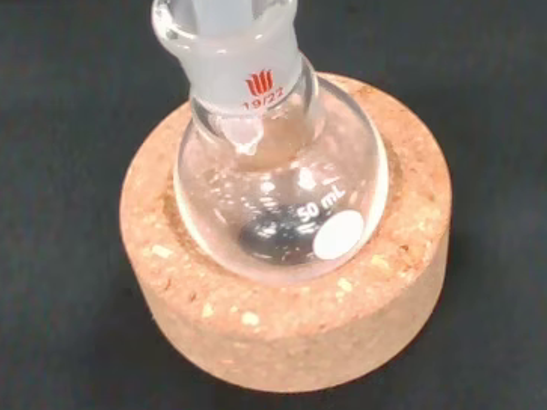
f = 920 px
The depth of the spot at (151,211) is 0.22m.
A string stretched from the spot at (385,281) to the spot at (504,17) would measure 0.13m.
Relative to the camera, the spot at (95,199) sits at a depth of 0.26m.
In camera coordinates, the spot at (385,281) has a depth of 0.20m.
